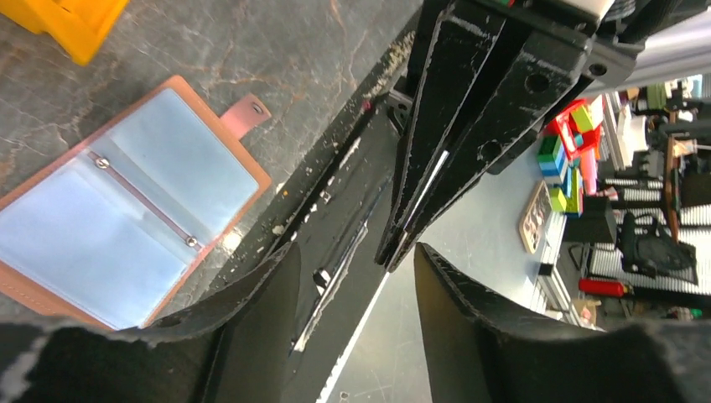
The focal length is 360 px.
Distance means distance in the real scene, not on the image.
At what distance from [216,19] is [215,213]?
14.8 centimetres

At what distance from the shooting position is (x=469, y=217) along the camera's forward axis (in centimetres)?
53.3

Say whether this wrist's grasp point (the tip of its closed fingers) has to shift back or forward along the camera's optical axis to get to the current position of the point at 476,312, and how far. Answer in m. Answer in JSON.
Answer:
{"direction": "back", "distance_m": 0.073}

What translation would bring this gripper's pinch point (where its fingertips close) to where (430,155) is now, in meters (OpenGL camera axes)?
(0.032, 0.039, -0.009)

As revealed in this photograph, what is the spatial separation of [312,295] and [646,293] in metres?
3.622

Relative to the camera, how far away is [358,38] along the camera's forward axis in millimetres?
383

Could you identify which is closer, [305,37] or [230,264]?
[230,264]

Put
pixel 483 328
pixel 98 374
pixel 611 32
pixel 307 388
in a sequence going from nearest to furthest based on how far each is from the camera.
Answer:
pixel 98 374 < pixel 483 328 < pixel 611 32 < pixel 307 388

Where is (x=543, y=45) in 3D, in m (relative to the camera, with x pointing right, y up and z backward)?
(0.061, 0.053, -0.121)

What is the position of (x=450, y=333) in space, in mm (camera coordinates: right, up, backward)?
(20, -30, -83)

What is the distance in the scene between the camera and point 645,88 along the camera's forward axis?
1.082 metres

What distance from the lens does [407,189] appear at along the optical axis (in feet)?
0.547

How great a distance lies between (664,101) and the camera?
1094mm

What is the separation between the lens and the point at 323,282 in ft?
1.117

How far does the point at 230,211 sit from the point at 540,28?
0.228 m

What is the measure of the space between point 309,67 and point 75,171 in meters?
0.206

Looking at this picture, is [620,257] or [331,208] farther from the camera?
[620,257]

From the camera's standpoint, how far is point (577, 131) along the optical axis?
764 millimetres

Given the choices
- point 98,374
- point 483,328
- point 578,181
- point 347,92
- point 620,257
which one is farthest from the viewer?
point 620,257

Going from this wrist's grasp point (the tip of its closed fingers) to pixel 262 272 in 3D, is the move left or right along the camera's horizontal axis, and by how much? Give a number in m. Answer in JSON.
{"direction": "left", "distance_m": 0.027}

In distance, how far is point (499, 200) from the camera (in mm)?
604

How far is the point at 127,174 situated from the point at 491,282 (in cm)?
52.1

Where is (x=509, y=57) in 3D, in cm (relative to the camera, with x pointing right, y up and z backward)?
(5.5, 5.4, -13.4)

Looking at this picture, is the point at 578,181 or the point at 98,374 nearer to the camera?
the point at 98,374

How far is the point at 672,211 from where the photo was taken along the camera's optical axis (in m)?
2.780

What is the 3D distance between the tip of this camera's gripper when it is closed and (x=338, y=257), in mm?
210

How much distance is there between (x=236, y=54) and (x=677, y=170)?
353.9cm
